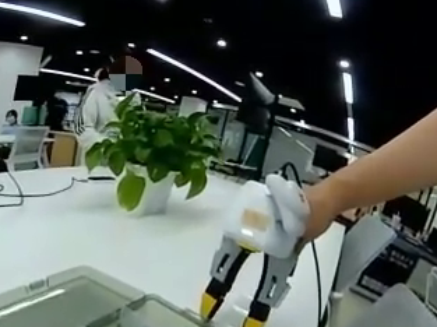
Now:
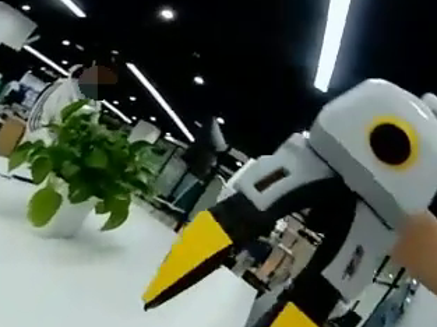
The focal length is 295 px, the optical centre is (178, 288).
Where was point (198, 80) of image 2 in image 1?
[221, 43]
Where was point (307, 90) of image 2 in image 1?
[325, 20]
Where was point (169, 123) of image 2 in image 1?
[212, 91]
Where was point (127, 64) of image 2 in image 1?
[148, 51]
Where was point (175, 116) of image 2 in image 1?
[214, 83]
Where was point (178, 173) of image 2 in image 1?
[238, 136]
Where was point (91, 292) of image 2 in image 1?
[194, 250]
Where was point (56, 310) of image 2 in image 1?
[169, 267]
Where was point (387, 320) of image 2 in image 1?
out of view
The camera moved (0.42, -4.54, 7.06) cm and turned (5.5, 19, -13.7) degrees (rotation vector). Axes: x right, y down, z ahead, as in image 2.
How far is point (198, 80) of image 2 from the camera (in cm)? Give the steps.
In image 1: (221, 43)
Lens distortion: too large to triangulate
Depth by eye ≈ 392.8 cm
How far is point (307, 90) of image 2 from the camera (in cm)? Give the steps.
In image 1: (325, 20)
Lens distortion: too large to triangulate
Depth by eye ≈ 286.3 cm
